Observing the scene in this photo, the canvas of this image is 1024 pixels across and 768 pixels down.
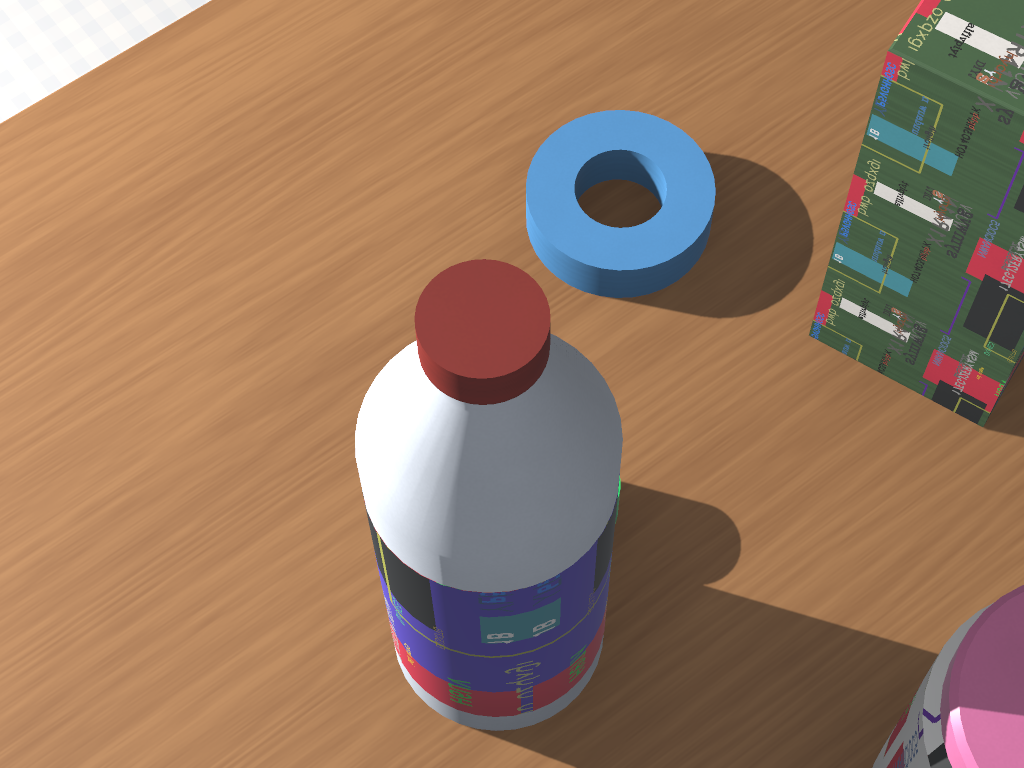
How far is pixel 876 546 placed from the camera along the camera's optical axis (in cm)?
60.4

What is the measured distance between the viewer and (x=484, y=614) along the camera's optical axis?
483 millimetres

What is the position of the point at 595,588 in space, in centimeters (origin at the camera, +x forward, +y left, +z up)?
(50.9, -2.3, -5.6)

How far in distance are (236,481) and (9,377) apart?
89 mm

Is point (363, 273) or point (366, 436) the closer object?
point (366, 436)

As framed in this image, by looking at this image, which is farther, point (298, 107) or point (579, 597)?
point (298, 107)

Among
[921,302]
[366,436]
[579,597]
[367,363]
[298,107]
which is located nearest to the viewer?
[366,436]

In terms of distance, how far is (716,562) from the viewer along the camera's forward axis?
0.60 metres

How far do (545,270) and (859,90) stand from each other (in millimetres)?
139

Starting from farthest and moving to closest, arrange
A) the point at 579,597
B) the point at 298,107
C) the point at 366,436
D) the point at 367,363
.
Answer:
the point at 298,107
the point at 367,363
the point at 579,597
the point at 366,436

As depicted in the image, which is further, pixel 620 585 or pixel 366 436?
pixel 620 585

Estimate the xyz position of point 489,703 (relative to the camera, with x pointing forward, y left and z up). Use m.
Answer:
(0.553, 0.007, -0.095)

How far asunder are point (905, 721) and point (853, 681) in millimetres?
78

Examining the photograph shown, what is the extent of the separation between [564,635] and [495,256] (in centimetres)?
18.0

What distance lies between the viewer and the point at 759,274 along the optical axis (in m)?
0.65

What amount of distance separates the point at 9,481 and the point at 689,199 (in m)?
0.25

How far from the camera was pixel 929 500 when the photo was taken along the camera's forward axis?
0.61 meters

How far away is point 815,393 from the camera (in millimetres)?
629

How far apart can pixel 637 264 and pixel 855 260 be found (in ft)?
0.26

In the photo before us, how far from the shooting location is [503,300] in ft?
1.35

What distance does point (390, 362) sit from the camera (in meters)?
0.47

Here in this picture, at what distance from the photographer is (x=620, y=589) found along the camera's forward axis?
59.9cm

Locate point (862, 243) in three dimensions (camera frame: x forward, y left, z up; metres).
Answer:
(0.575, -0.108, 0.043)
